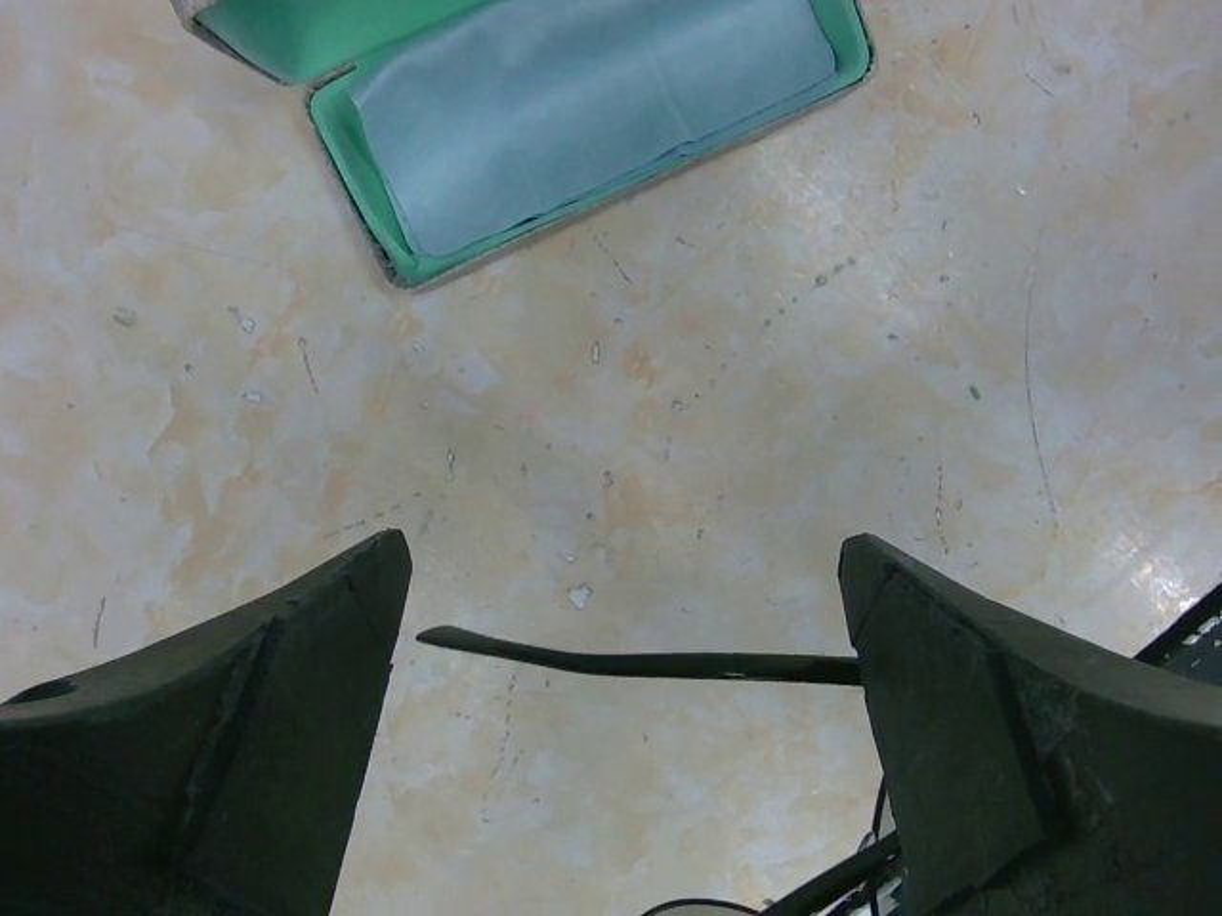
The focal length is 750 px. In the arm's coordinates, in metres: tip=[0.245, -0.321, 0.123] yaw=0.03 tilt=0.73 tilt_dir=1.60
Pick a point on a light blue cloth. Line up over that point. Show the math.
Light blue cloth: at (527, 104)
Going straight down, the gripper lands at: (631, 471)
Gap right in the picture ≈ -0.030 m
Gap up in the picture ≈ 0.116 m
Picture right, in the arm's axes = (cos(yaw), sin(yaw)) = (cos(0.03), sin(0.03)) = (1.000, 0.030)
Picture up, in the arm's axes = (-sin(yaw), cos(yaw)) = (-0.030, 1.000)
Move = gap right × picture right + gap up × picture up = -0.030 × (1.000, 0.030) + 0.116 × (-0.030, 1.000) = (-0.033, 0.115) m
New position = tip + move = (0.245, -0.321) + (-0.033, 0.115) = (0.212, -0.206) m
Distance to move = √((-0.033)² + 0.115²) = 0.120 m
Lined up to begin with (within 0.02 m)? 0.120 ≥ 0.02, so no
